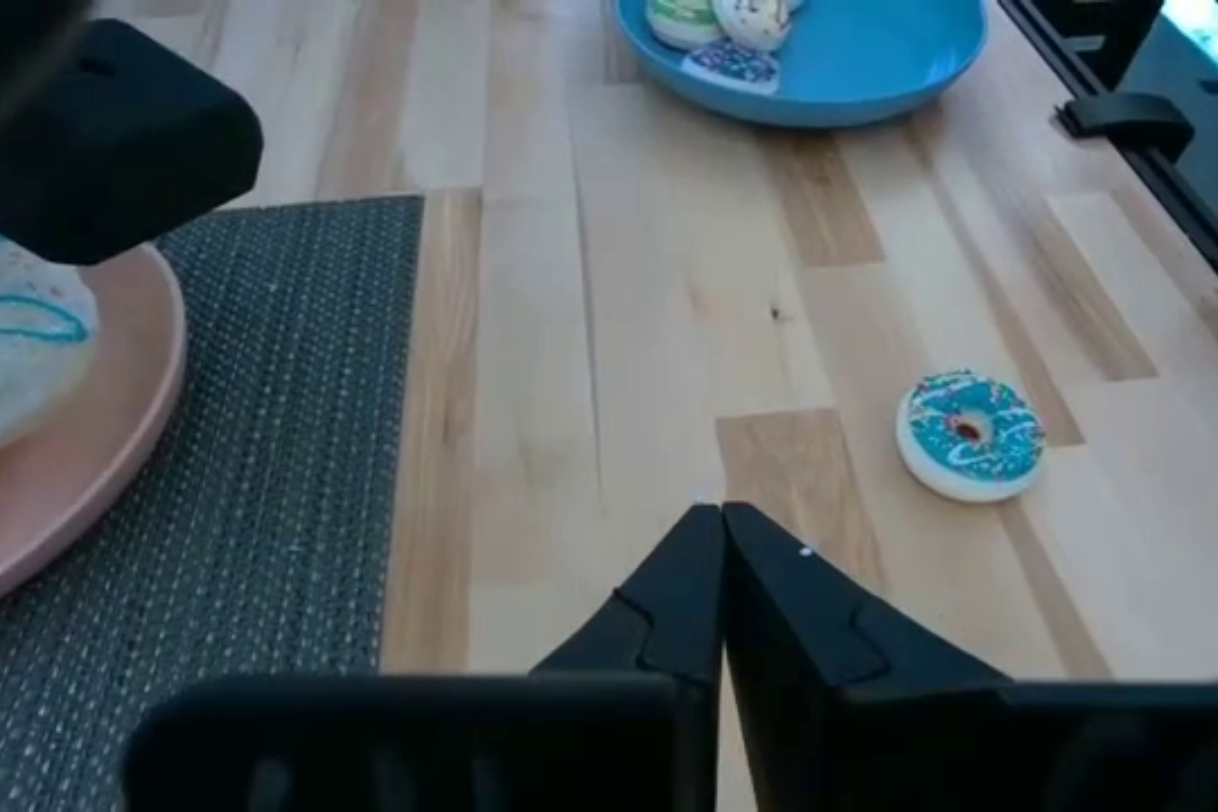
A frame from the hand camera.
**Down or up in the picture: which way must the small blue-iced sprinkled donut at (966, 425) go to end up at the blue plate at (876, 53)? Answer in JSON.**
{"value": "up"}

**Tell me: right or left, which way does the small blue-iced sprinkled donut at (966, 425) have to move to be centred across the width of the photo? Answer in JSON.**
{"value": "left"}

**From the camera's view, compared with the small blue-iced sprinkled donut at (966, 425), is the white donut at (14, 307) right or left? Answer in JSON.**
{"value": "left"}

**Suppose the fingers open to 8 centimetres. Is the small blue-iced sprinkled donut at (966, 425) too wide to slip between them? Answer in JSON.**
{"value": false}

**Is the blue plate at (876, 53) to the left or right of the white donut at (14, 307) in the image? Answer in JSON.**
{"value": "right"}

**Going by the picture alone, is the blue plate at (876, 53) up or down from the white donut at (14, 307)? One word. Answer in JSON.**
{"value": "up"}

